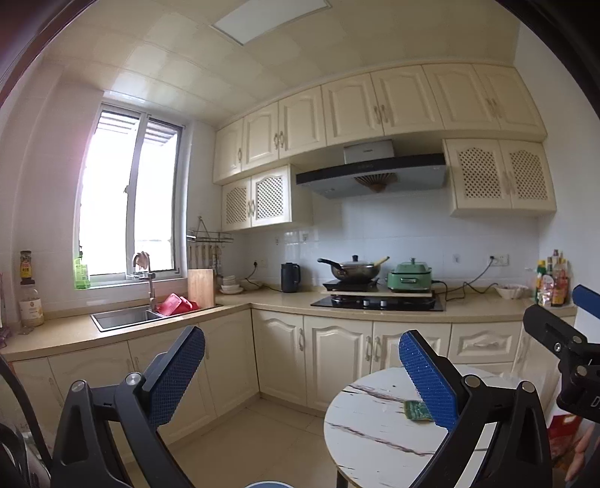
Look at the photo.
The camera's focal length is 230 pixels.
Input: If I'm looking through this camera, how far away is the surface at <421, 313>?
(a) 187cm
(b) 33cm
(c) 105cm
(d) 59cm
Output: c
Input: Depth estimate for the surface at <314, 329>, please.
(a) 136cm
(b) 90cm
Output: a
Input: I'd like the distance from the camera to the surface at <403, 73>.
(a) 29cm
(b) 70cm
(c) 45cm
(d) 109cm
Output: d
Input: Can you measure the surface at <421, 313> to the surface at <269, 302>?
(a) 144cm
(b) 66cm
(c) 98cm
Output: c
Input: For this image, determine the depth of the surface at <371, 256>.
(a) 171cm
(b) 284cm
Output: a
